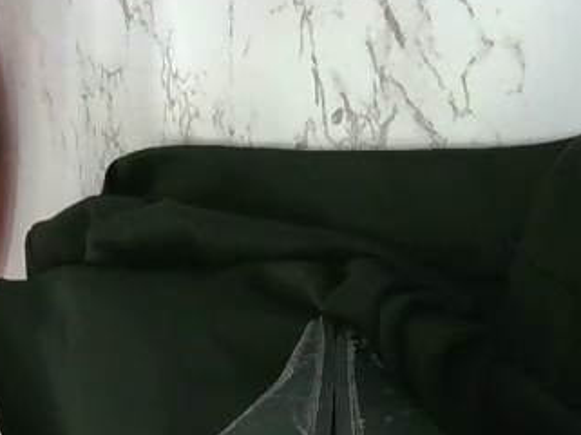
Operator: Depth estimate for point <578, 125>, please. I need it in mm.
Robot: Maybe 117 mm.
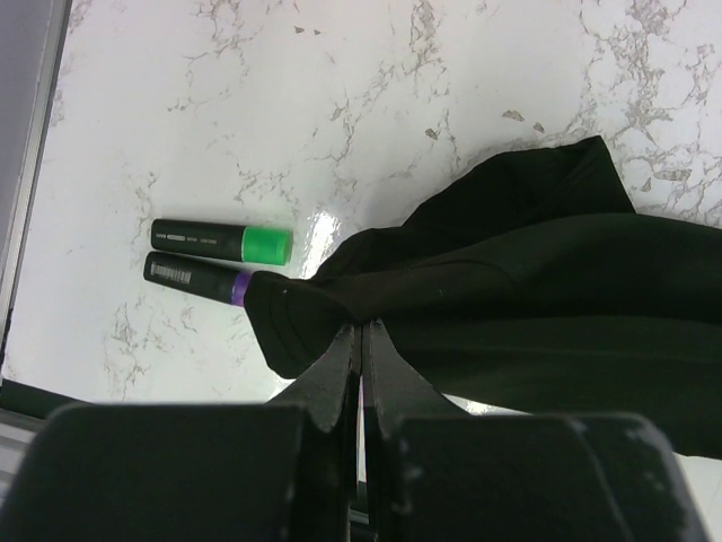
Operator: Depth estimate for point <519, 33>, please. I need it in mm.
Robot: Maybe 321 mm.
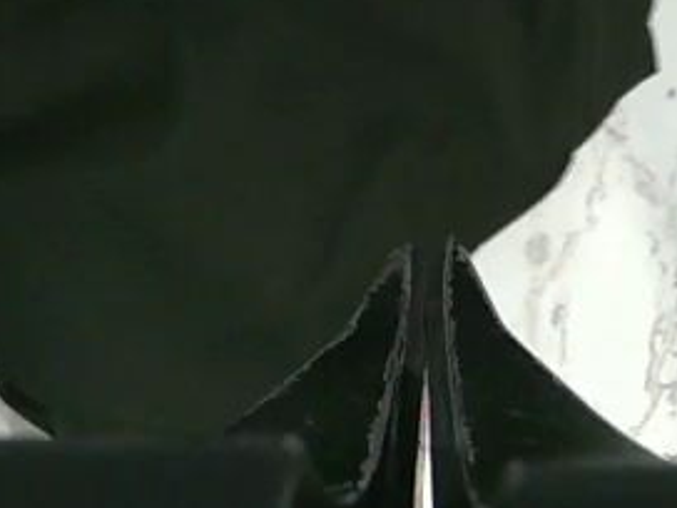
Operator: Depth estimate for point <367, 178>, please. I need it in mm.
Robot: Maybe 287 mm.
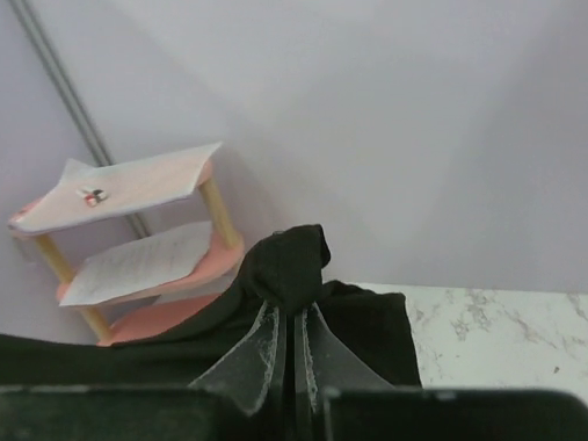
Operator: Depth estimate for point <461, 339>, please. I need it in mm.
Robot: Maybe 760 mm.
